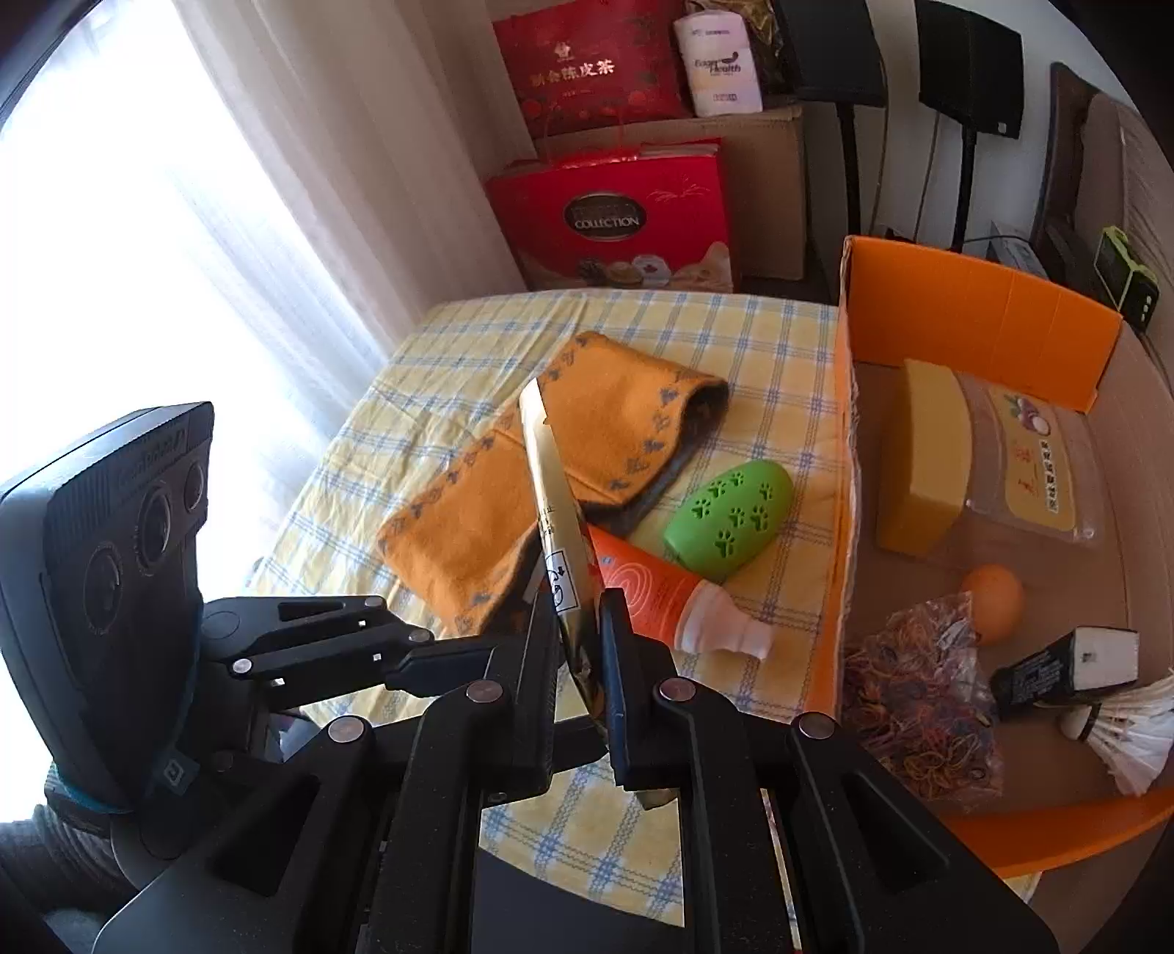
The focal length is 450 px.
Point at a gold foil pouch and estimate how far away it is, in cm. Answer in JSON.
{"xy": [547, 470], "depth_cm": 12.1}
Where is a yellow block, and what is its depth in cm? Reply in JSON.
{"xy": [925, 470], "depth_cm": 14.5}
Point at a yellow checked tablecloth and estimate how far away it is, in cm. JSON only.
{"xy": [734, 331], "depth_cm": 30.5}
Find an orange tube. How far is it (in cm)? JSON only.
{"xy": [646, 588], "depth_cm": 19.2}
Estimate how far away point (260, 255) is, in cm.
32.1
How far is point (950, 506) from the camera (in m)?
0.138
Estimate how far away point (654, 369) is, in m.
0.262
